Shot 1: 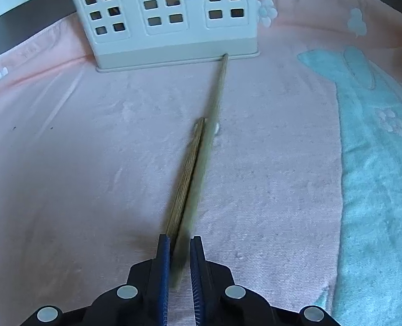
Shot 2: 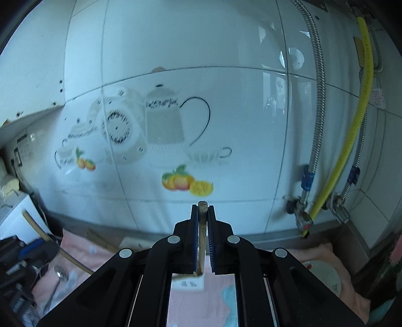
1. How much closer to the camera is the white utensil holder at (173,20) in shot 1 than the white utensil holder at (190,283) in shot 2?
2.1in.
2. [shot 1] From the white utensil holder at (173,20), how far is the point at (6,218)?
9.3in.
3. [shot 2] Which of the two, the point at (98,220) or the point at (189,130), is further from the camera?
The point at (98,220).
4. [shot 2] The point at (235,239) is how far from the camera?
3.1in.
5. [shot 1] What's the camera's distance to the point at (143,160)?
7.0in.
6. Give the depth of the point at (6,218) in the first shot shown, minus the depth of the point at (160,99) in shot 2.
-2.9in.
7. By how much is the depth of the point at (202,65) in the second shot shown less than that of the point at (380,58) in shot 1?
2.6in.
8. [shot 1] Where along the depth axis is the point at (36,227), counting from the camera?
5.8in.
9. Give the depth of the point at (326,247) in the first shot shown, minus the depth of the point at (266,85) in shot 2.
-3.1in.
